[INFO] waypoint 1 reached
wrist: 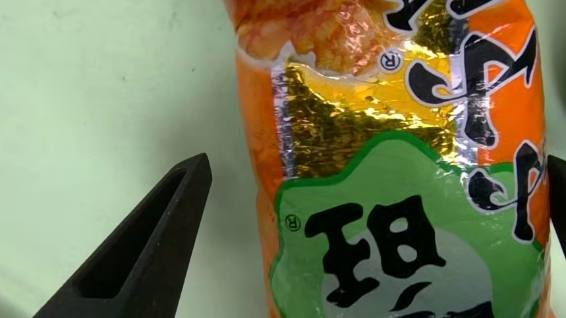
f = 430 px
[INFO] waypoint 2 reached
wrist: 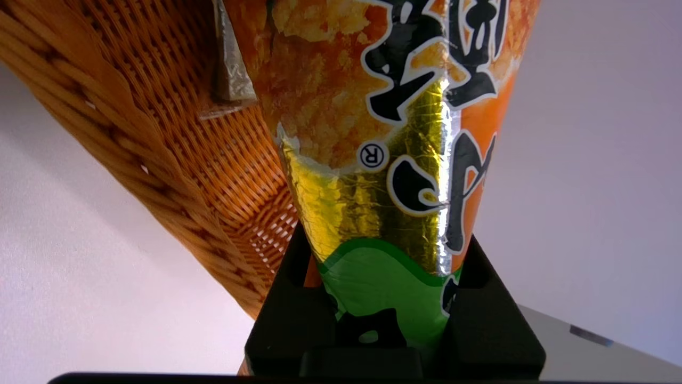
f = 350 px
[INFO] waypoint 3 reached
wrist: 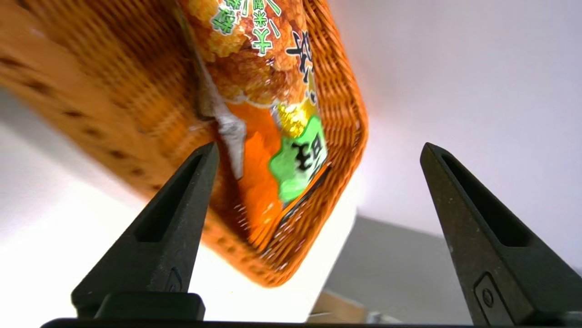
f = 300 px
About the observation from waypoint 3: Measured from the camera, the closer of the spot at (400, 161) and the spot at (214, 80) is the spot at (214, 80).
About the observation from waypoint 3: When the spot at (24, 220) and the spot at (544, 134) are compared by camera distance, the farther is the spot at (544, 134).
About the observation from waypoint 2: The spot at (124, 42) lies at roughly 16.2 cm from the camera.
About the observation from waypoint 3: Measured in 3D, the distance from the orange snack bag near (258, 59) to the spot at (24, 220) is 17.5 cm.
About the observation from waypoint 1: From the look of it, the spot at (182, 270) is 10.1 cm from the camera.
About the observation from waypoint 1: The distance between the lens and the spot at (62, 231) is 15.4 cm.
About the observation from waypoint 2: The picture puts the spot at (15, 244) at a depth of 16.1 cm.
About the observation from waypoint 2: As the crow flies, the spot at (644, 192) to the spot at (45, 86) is 33.7 cm.
